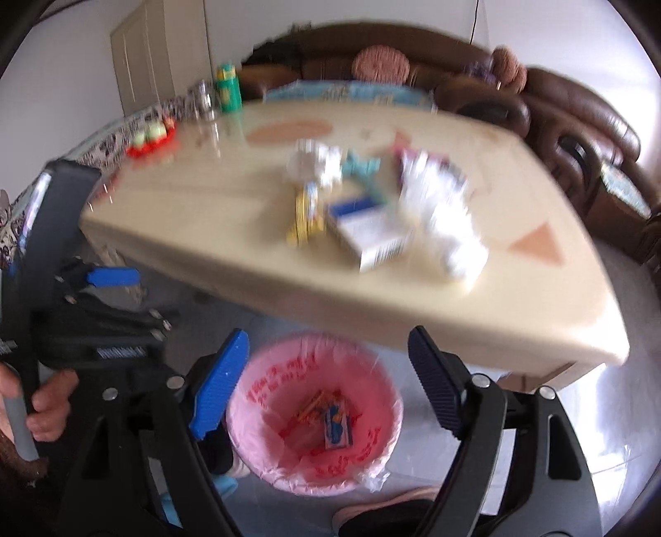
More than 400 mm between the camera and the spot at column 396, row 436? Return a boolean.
false
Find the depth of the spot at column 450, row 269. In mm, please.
Roughly 209 mm from the viewpoint.
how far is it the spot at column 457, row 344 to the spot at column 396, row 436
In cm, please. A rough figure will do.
About 18 cm apart.
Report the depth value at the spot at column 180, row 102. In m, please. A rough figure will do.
Depth: 1.40 m.
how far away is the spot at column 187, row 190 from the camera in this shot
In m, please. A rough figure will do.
It's about 0.37 m away.
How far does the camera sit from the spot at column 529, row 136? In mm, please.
About 874 mm from the camera.
